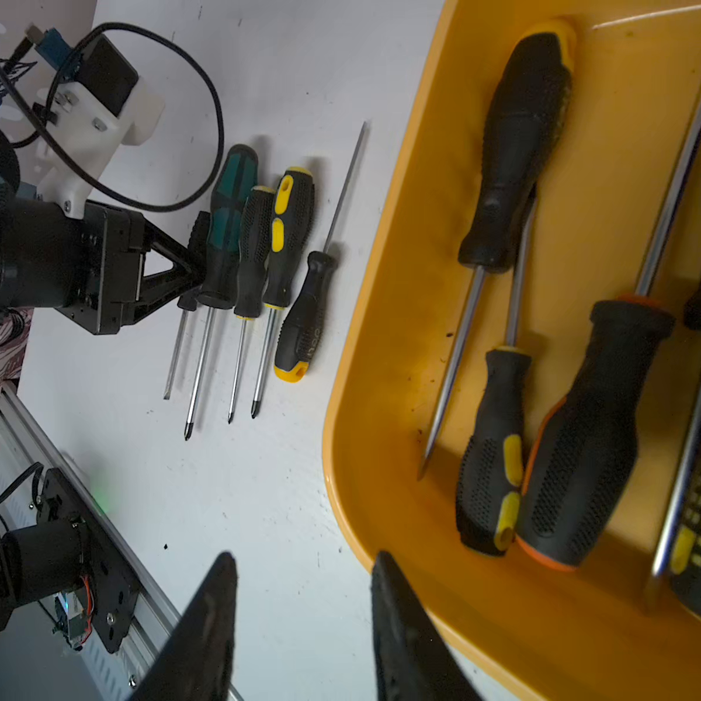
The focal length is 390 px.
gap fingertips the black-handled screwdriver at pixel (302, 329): 5.8 inches.
